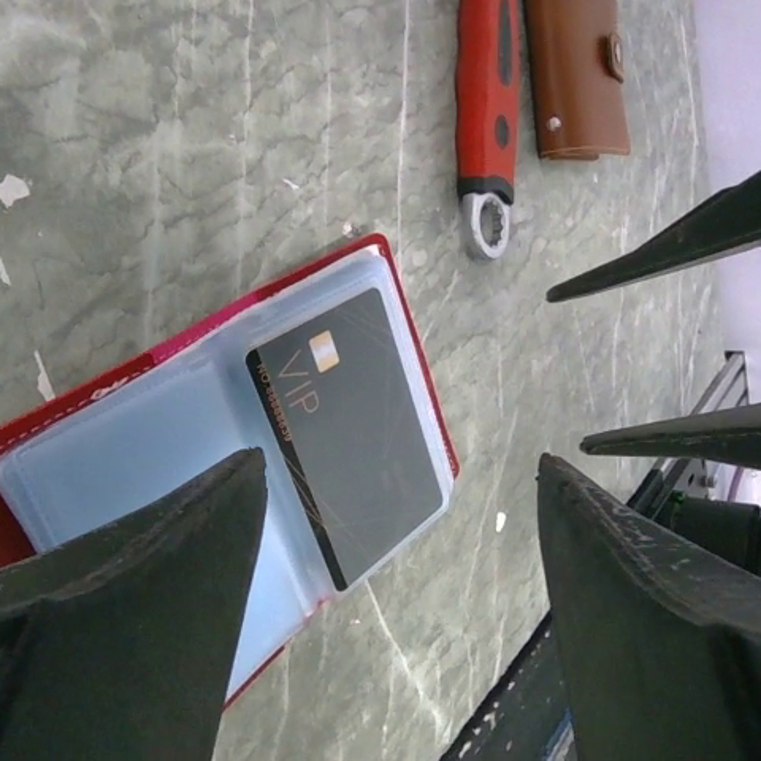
After flipping this image so top swaps with bottom, is the brown wallet at 577,72 on the right or left?
Right
Pushing it toward the image centre, which direction does the brown wallet at 577,72 go: right or left?
Left
